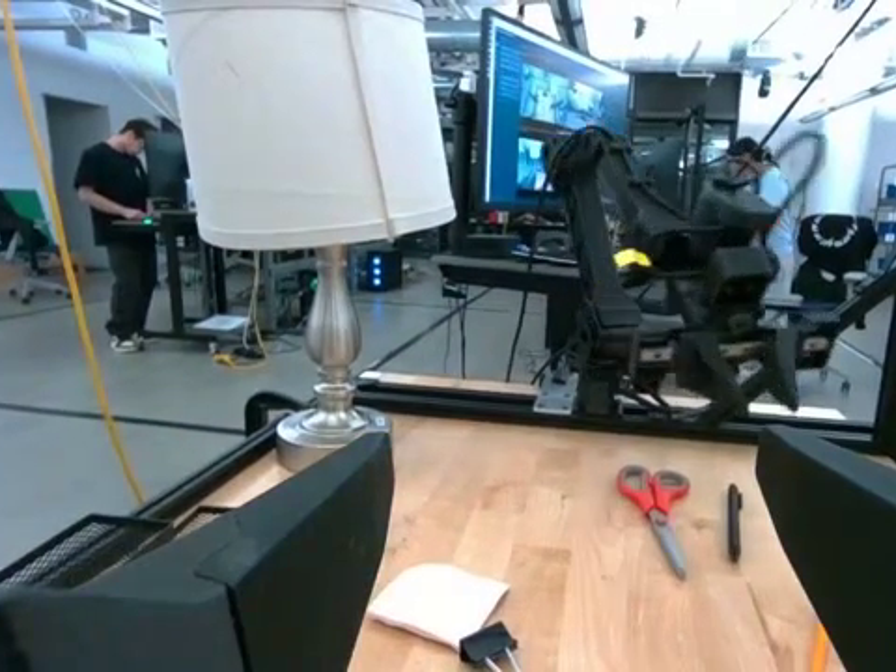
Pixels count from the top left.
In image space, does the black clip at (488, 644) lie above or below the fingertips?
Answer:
below
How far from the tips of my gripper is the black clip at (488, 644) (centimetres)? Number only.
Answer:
32.0
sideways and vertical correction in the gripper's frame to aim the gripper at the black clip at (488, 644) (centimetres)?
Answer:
2.9 left; 25.3 down
